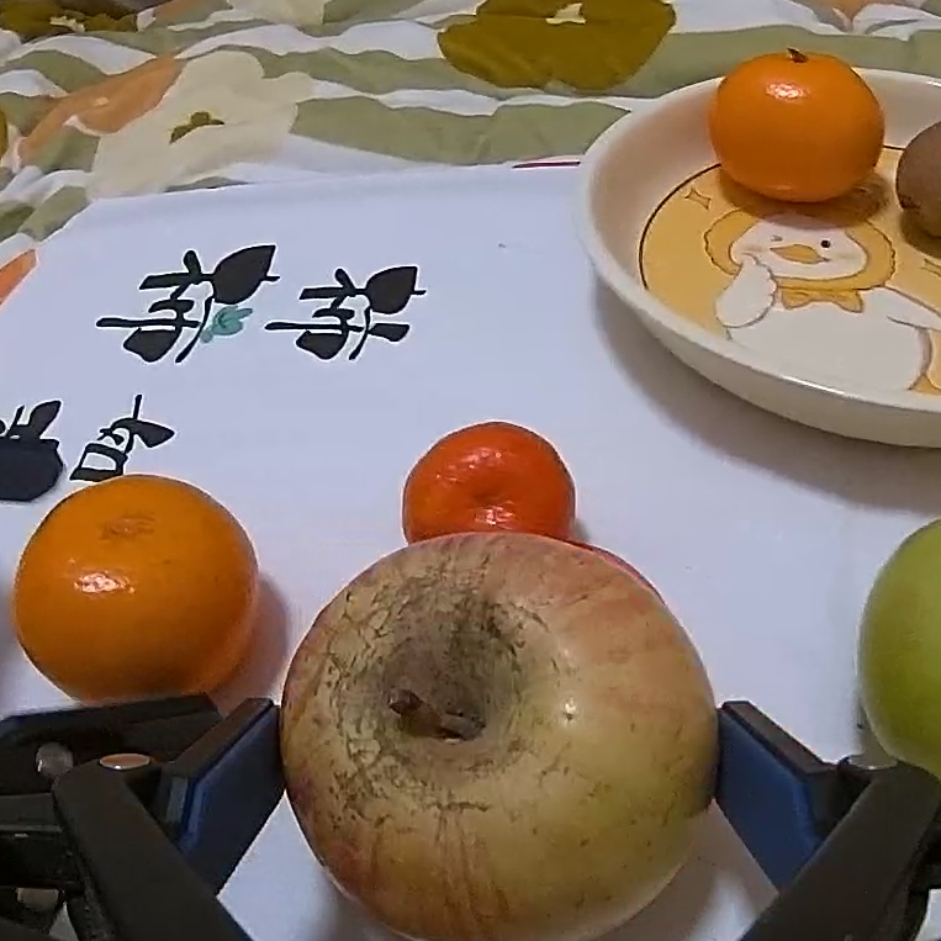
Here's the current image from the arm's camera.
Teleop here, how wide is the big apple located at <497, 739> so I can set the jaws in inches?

~2.5 inches.

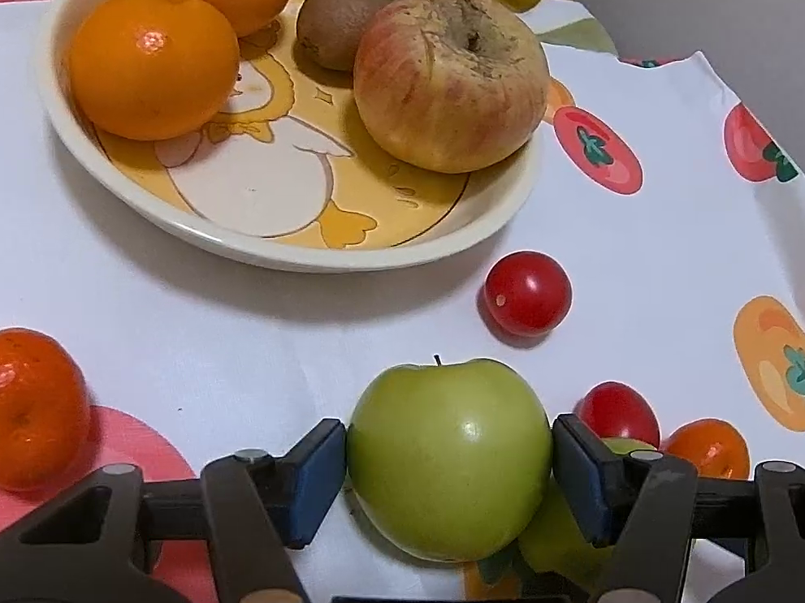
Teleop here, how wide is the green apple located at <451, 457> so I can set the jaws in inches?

~2.0 inches.

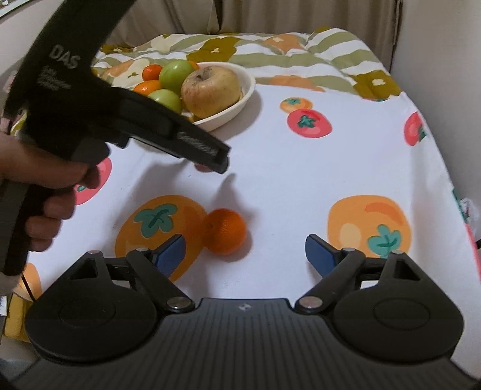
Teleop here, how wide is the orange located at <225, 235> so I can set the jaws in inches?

~1.3 inches.

